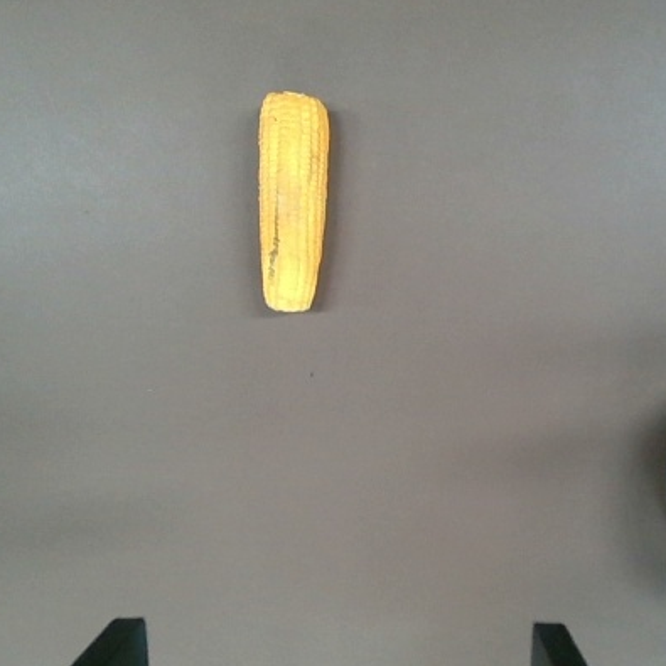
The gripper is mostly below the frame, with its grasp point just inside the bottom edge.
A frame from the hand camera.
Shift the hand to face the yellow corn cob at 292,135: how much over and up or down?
5.3 cm left; 20.8 cm up.
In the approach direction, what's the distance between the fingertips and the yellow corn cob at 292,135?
~31.0 cm.
